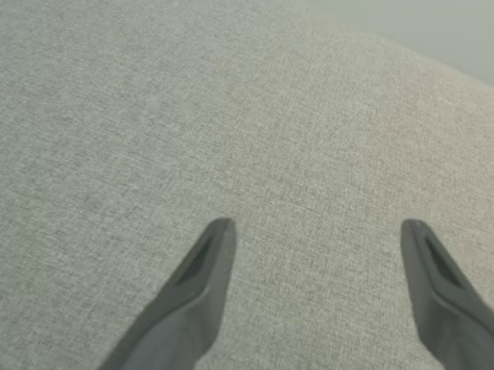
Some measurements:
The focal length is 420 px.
In the real scene, the surface at (488, 107) and the surface at (372, 64) are separated by 4.3 inches, point to point.
In the comparison between the surface at (210, 251) and the surface at (488, 107), the closer to the camera is the surface at (210, 251).
The distance from the camera to the surface at (372, 64) comes out to 13.0 inches.
In camera coordinates, the surface at (368, 94) has a depth of 11.4 inches.
The distance from the camera to the surface at (59, 89) comes out to 8.9 inches.
From the lens, the surface at (199, 26) is about 12.0 inches away.
